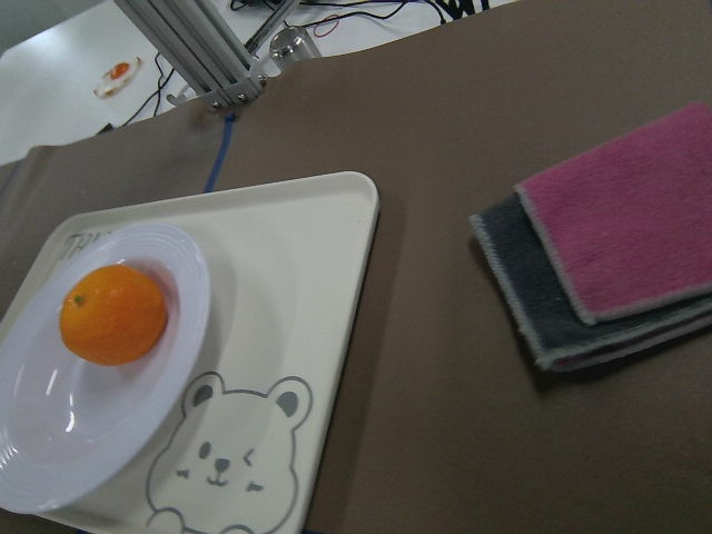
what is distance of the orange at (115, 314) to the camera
36.1 centimetres.
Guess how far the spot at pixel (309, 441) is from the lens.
30.3 centimetres.
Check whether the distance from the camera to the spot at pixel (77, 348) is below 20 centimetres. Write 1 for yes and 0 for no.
0
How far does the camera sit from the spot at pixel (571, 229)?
27.6 centimetres.
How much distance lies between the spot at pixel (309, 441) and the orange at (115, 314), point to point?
16.8 centimetres.
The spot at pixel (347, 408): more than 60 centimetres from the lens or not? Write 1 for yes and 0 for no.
0
